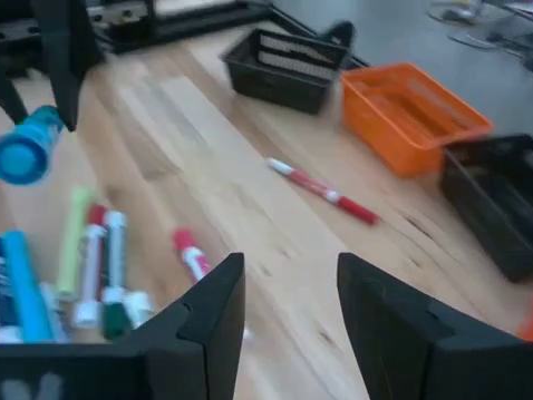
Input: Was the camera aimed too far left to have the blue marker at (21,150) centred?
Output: no
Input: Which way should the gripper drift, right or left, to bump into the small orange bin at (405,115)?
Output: right
